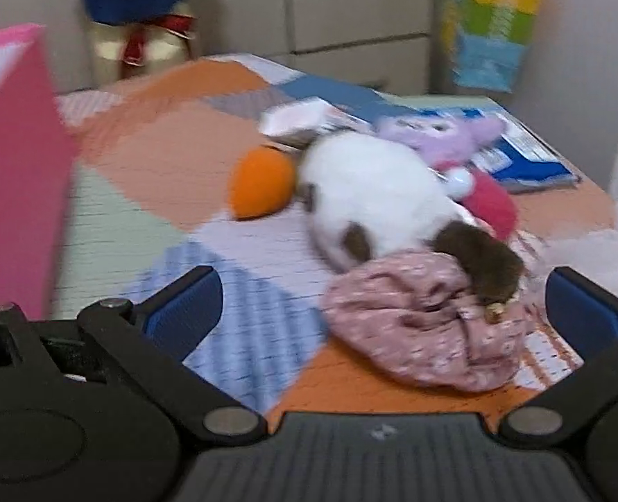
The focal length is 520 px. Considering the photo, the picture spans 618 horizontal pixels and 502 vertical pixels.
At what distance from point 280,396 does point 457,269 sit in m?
0.10

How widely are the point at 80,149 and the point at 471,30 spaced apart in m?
0.62

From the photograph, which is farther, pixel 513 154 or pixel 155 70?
pixel 155 70

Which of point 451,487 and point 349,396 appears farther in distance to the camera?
point 349,396

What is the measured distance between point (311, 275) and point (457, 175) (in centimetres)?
10.2

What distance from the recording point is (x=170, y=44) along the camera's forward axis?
2.652 feet

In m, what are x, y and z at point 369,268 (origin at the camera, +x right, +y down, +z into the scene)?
(0.028, 0.008, 0.243)

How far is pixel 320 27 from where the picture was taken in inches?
42.36

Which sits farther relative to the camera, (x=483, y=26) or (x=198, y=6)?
(x=198, y=6)

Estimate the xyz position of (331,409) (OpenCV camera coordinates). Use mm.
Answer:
(9, 73, 230)

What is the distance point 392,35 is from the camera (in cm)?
113.4

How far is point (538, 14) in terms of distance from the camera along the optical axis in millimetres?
743

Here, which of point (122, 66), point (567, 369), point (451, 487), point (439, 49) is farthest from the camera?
point (439, 49)

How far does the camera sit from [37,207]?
0.28 meters

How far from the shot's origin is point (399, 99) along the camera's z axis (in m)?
0.53

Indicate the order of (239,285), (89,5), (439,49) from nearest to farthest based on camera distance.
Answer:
(239,285)
(89,5)
(439,49)

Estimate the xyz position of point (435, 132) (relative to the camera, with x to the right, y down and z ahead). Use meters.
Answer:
(0.089, -0.082, 0.349)

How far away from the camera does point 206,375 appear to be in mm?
245

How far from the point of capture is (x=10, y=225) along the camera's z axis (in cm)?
23.8

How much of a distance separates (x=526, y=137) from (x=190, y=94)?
0.32 m

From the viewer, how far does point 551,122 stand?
79.4cm

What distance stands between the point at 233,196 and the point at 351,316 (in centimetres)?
14.7

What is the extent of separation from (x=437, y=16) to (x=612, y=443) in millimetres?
1259
